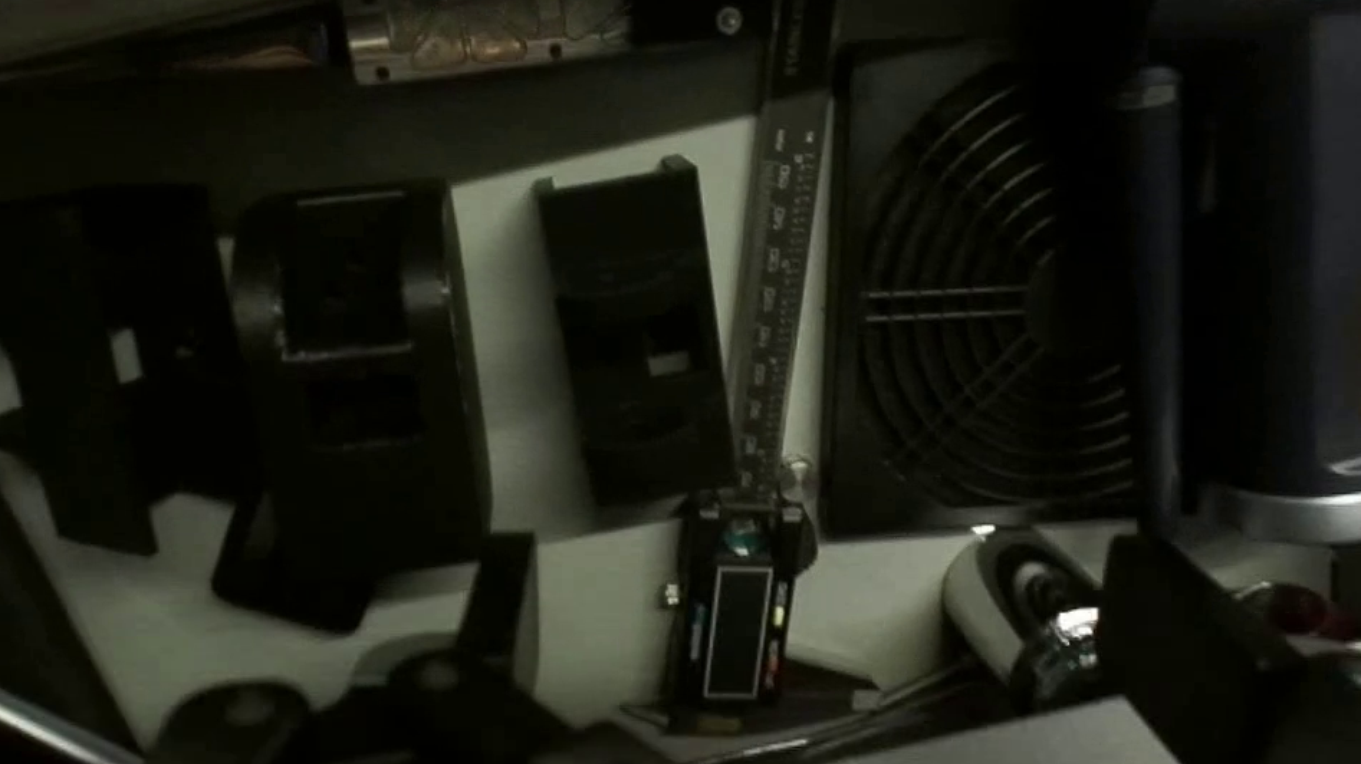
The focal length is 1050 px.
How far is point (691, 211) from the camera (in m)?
0.232
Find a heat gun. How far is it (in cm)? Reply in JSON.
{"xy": [1324, 275], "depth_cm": 22.4}
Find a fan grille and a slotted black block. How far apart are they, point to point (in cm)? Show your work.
Fan grille: at (963, 319), depth ≈ 26.7 cm
Slotted black block: at (641, 346), depth ≈ 23.9 cm
Offset across the image ≈ 8.3 cm
Depth offset = 26.7 − 23.9 = 2.8 cm
Distance = √(offset across the image² + depth offset²) = √(8.3² + 2.8²) = 8.8 cm
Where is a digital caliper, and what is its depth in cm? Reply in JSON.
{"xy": [737, 632], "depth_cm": 28.6}
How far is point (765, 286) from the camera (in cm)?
26.4
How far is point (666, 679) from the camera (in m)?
0.305
